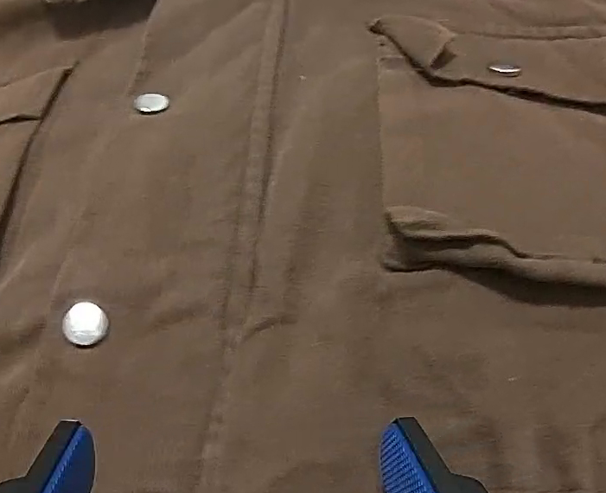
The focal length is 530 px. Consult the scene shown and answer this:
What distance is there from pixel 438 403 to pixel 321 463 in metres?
0.04

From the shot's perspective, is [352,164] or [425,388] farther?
[352,164]

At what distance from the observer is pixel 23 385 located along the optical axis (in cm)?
15.9

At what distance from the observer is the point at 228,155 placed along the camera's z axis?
19.1 cm

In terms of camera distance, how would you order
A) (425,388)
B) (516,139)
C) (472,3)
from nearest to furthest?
(425,388)
(516,139)
(472,3)

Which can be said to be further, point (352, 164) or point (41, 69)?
point (41, 69)

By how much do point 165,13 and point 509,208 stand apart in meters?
0.19

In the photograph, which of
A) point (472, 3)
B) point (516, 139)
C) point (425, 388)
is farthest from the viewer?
point (472, 3)

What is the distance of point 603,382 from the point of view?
132 mm

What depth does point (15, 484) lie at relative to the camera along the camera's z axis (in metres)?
0.08

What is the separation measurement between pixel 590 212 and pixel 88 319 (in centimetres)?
16.8

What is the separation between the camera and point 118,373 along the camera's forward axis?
15.7 cm

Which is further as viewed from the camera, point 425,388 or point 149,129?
point 149,129

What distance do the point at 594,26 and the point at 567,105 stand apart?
0.06 m

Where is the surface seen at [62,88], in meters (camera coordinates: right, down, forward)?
(-0.115, -0.079, 0.235)

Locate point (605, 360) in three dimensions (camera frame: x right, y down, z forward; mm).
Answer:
(89, 31, 136)

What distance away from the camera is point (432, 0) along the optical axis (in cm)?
23.3

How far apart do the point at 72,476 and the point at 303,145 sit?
13.4 centimetres

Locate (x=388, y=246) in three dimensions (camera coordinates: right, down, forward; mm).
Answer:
(27, 0, 166)

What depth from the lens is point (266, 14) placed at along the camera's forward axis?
23.6 cm

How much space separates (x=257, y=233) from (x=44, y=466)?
10.4 cm

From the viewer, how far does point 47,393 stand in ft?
0.51

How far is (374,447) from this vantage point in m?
0.14
